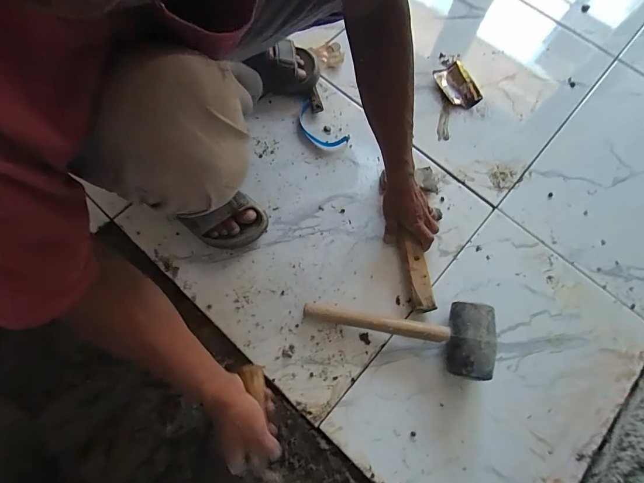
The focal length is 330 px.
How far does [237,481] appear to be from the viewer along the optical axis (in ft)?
1.57

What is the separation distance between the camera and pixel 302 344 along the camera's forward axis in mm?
546

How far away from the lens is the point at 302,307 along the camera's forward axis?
1.851 feet

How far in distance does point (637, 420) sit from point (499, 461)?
0.670ft

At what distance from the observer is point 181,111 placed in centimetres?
21.2

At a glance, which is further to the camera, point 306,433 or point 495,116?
point 495,116

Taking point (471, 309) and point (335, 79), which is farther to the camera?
point (335, 79)

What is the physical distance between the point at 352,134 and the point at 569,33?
615 mm

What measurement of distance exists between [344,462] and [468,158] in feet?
1.93

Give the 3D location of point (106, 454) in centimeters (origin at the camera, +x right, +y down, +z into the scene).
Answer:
(-29.6, 29.3, 45.6)

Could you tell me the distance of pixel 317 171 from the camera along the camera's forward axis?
0.65 metres

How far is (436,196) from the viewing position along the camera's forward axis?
0.64 meters

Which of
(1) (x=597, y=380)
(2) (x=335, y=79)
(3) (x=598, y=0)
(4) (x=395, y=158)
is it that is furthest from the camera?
(3) (x=598, y=0)

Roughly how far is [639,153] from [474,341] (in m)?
0.60

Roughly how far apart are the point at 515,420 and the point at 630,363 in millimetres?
230

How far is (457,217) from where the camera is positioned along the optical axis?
24.70 inches

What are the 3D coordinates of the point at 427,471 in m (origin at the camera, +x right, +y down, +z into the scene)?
(0.158, 0.344, 0.497)

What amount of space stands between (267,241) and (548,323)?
1.666 ft

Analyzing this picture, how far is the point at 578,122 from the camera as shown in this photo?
2.618 feet

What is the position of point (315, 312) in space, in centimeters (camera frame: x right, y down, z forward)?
(-1.1, 12.0, 56.1)

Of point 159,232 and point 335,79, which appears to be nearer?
point 159,232

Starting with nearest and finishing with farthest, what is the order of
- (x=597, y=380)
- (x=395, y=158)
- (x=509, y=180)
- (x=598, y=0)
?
(x=395, y=158) → (x=597, y=380) → (x=509, y=180) → (x=598, y=0)

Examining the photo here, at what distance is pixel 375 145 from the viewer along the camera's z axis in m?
0.67
